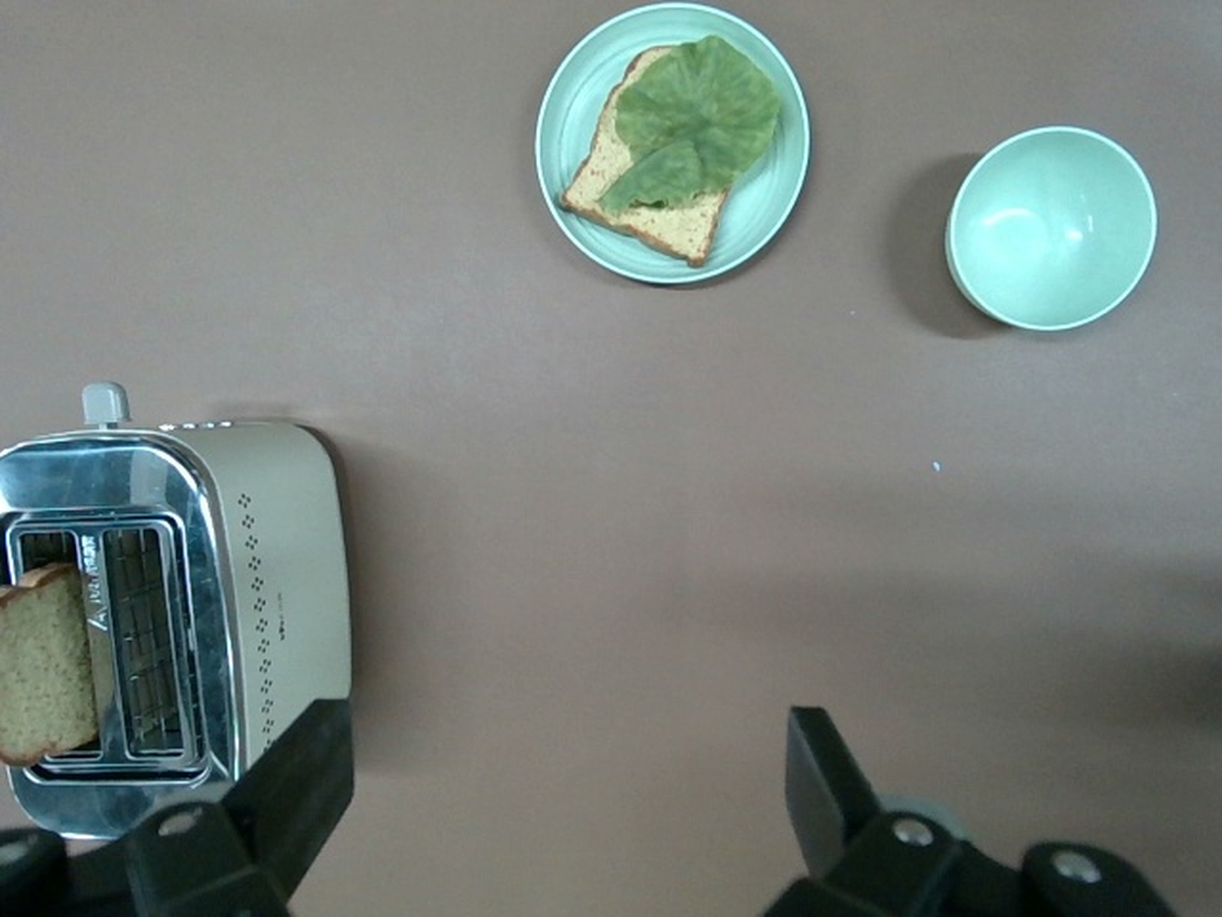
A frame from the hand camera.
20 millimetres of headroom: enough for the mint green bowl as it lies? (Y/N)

N.

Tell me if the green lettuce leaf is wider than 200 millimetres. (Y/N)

N.

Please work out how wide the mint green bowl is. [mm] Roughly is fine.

138

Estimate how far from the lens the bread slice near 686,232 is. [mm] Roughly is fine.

543

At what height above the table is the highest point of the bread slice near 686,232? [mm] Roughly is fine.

22

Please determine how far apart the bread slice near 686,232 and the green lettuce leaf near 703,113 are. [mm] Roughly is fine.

84

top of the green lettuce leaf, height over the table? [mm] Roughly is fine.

36

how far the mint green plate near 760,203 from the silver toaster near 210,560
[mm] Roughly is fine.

443

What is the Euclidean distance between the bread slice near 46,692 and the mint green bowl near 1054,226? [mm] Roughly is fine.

729

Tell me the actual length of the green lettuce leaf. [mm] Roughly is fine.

148

